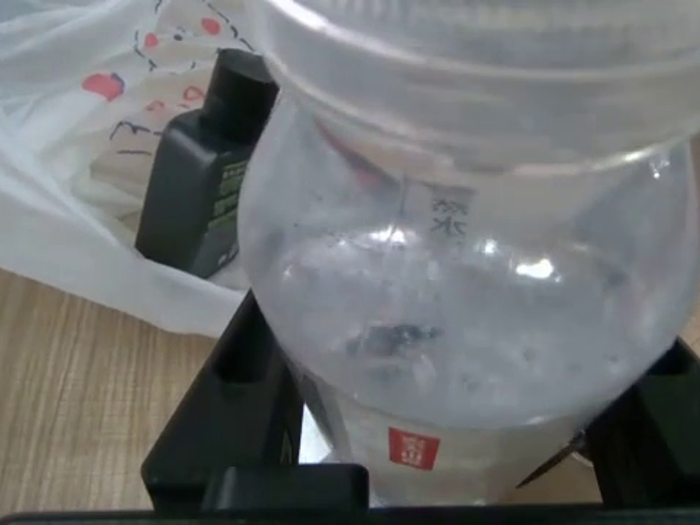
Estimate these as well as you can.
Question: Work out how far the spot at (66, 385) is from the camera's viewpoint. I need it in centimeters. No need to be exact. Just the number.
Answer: 23

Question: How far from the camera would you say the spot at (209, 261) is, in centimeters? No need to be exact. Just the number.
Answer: 30

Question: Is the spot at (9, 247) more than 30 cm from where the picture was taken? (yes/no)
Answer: No.

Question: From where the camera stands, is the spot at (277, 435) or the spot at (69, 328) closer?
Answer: spot at (277, 435)

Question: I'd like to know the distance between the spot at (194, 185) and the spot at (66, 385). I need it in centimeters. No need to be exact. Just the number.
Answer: 11

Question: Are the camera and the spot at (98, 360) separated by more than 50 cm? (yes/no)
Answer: No.

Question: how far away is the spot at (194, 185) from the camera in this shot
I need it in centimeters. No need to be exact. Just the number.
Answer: 25

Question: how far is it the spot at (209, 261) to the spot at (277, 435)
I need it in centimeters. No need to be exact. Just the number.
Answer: 23

